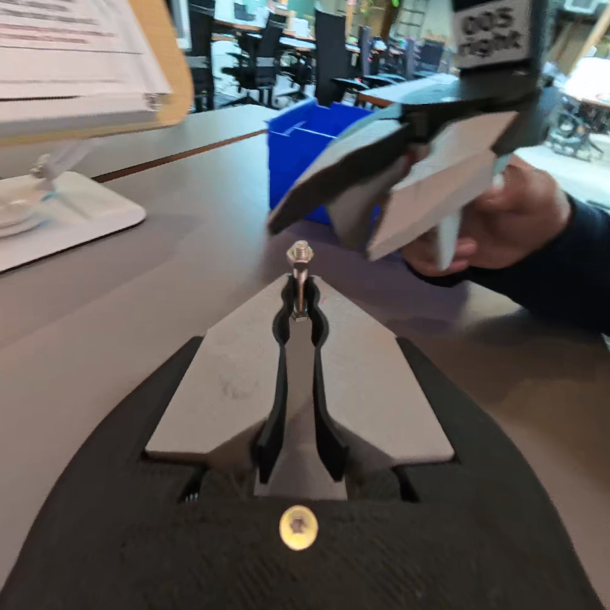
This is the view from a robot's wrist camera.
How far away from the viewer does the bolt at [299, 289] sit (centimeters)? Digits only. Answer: 13.4
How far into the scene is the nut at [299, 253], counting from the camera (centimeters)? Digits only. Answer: 12.4
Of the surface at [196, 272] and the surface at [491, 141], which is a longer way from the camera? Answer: surface at [196, 272]
